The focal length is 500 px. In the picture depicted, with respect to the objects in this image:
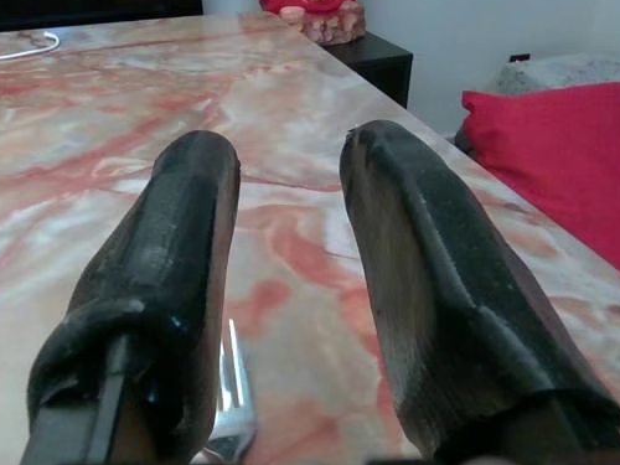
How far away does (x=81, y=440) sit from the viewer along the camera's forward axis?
60 mm

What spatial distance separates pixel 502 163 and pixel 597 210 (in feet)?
0.397

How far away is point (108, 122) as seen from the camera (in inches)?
17.29

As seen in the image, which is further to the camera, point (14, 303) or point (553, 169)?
point (553, 169)

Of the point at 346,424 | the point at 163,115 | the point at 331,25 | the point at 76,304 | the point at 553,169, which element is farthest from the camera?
the point at 331,25

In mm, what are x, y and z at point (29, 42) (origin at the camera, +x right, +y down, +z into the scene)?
(-422, -284, 703)

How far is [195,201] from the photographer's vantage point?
0.224 feet

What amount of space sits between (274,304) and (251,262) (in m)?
0.036

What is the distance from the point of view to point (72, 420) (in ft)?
0.204

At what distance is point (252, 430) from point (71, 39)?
0.747m

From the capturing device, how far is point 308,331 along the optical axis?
23.2 centimetres

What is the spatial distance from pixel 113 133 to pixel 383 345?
1.290ft

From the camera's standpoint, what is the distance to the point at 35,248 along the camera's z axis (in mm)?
281

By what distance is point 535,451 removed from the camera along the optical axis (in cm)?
6.8

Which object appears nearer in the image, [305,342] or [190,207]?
[190,207]

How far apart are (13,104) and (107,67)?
146 millimetres

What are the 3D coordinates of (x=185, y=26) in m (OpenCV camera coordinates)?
(-0.209, -0.344, 0.799)

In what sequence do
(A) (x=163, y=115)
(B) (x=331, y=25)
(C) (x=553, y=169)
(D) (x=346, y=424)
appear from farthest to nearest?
(B) (x=331, y=25)
(C) (x=553, y=169)
(A) (x=163, y=115)
(D) (x=346, y=424)

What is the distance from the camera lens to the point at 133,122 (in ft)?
1.438

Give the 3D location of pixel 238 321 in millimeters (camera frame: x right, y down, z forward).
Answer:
(-34, 41, 236)

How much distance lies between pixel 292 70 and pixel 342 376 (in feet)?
1.412

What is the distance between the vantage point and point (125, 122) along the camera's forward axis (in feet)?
1.439

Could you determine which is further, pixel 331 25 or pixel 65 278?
pixel 331 25
